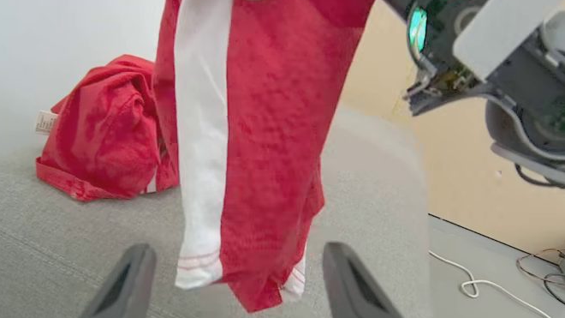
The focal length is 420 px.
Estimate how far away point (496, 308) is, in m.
1.238
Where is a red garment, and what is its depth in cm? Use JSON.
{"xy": [100, 160], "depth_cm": 40.2}
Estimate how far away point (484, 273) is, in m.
1.419
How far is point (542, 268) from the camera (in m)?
1.571
